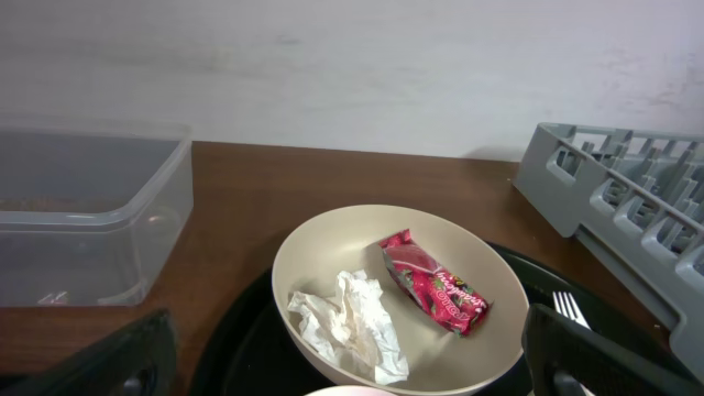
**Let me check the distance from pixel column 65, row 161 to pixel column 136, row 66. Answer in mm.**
Straight line: 205 millimetres.

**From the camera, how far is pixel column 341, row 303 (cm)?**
Pixel column 341, row 303 sits about 27.1 centimetres away.

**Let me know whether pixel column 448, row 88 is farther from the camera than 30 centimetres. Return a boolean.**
true

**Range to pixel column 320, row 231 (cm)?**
The camera is 33.1 centimetres from pixel column 320, row 231.

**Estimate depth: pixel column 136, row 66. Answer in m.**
0.523 metres or so.

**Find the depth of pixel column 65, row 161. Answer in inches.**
15.3 inches.

